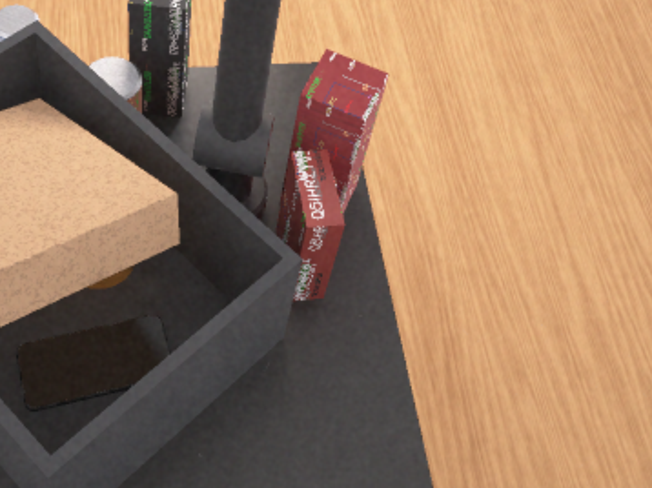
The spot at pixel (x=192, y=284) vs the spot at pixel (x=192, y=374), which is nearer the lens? spot at pixel (x=192, y=374)
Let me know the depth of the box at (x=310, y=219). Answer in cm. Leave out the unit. 102.3
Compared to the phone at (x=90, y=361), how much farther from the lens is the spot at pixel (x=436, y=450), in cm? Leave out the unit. 80.7
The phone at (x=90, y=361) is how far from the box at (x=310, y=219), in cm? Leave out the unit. 27.4
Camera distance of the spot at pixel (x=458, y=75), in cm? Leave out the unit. 233.5
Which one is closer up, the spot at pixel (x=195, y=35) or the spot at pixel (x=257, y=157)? spot at pixel (x=257, y=157)
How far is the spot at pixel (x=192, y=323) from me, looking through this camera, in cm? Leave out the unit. 111.8
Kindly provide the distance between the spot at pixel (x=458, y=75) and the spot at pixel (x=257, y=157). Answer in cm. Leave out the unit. 135.2
